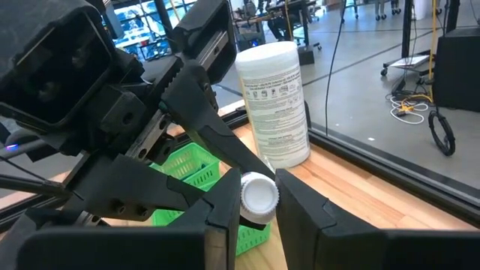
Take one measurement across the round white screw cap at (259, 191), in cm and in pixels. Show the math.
Physical size ≈ 2.1 cm
Opposite edges: (259, 223), (260, 173)
Apparent size = √((260 − 259)² + (223 − 173)²) = 50 px
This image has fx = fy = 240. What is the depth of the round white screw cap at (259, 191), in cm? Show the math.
Distance = focal length × physical size ÷ apparent size = 240 × 2.1 ÷ 50 = 10.1 cm
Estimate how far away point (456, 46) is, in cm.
170.1
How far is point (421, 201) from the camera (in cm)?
32.8
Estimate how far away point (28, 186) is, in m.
0.490
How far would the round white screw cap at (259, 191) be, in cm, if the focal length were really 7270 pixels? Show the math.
Distance = focal length × physical size ÷ apparent size = 7270 × 2.1 ÷ 50 = 305.3 cm
